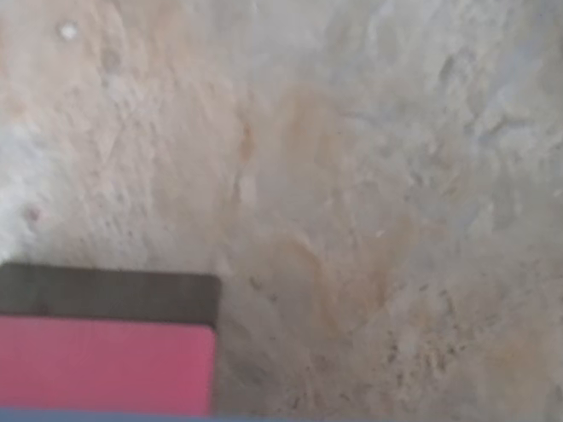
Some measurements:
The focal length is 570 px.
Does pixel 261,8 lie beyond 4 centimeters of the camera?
Yes.
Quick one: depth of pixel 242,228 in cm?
About 8 centimeters.
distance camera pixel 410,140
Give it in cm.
About 8 centimeters.
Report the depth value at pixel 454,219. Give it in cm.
About 8 centimeters.
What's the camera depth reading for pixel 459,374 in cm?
About 9 centimeters.
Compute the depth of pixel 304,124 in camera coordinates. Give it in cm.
About 8 centimeters.
